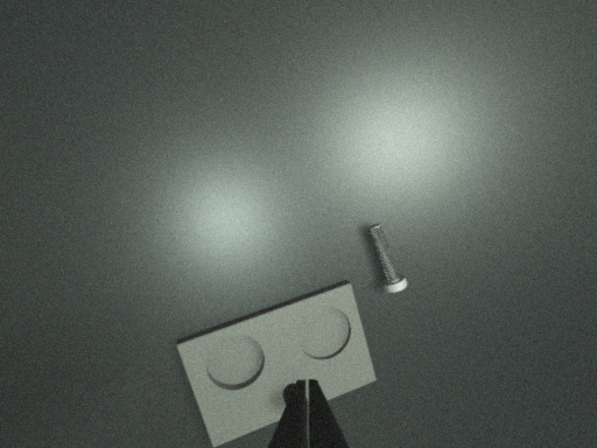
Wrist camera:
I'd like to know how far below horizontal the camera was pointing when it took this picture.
76 degrees
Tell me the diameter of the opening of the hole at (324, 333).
35 millimetres
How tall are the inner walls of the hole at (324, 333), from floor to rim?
4 millimetres
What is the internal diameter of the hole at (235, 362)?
35 millimetres
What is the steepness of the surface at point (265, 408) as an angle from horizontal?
0 degrees
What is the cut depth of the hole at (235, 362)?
6 millimetres
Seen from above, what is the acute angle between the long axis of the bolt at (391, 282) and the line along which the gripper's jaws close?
70 degrees
